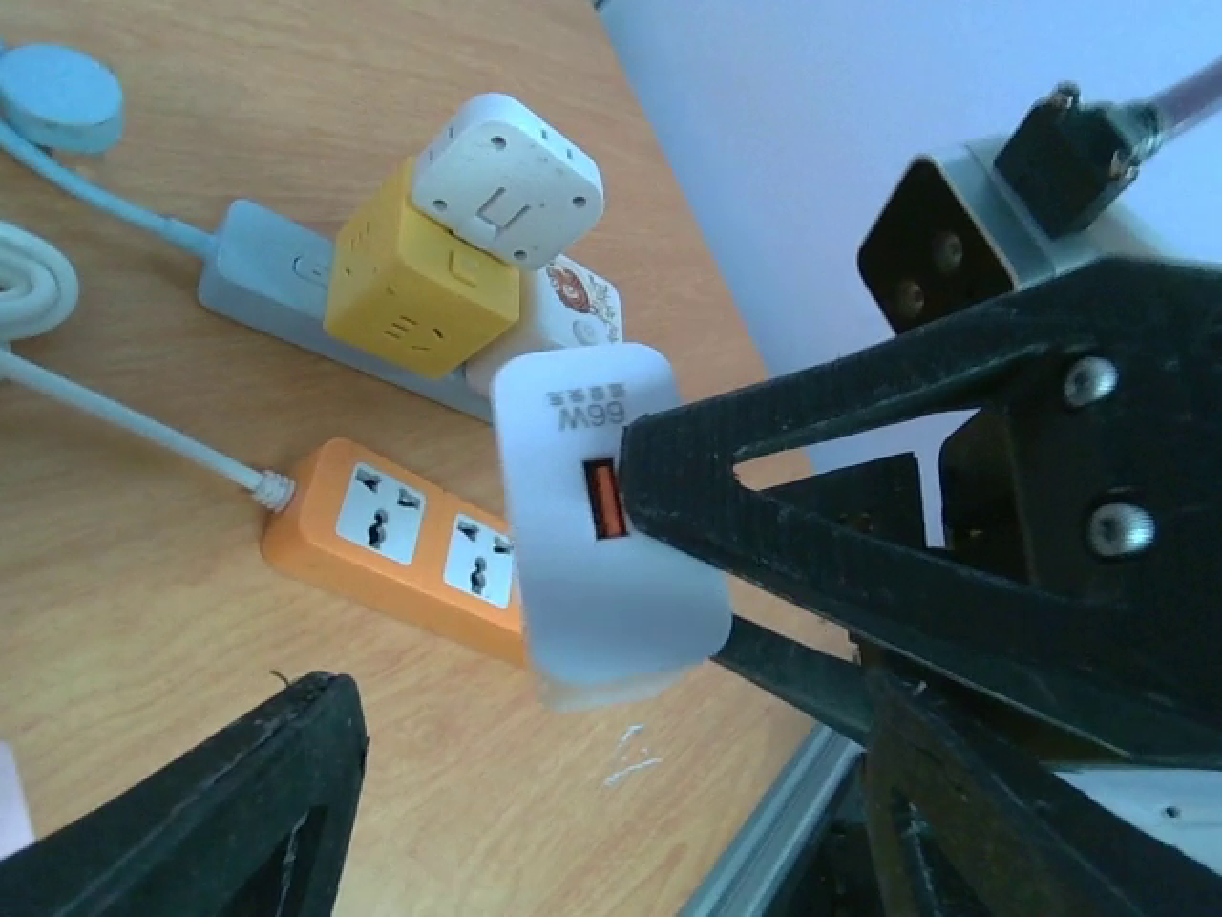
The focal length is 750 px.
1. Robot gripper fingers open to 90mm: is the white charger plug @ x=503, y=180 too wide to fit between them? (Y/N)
N
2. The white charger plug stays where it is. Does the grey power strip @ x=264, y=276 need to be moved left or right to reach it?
Right
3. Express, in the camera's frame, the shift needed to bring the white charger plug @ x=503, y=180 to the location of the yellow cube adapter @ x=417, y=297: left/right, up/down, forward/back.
36mm to the left, 41mm down and 14mm forward
